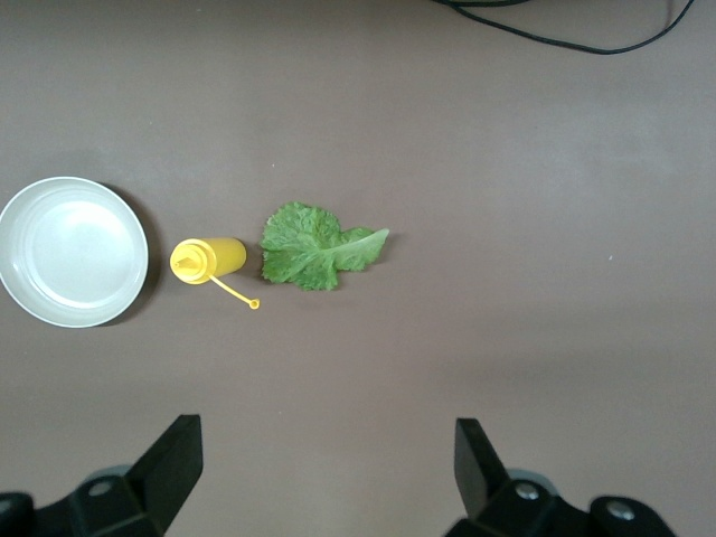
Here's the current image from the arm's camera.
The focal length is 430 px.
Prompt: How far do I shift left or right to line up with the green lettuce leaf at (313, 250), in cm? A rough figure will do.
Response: Left 5 centimetres

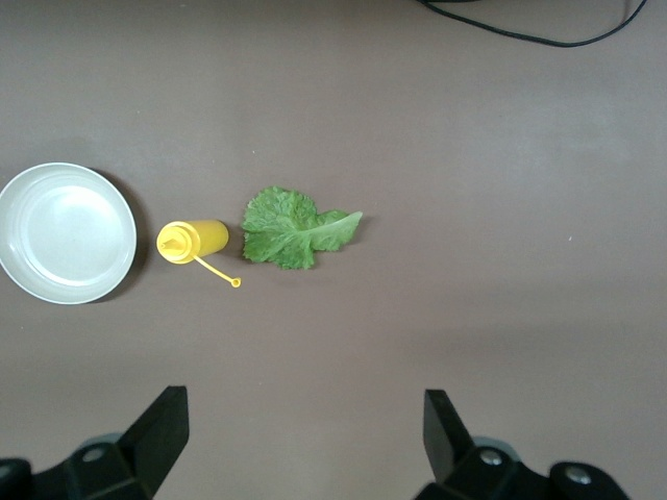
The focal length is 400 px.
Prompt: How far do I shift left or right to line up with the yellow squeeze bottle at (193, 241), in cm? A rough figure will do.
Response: Left 14 centimetres

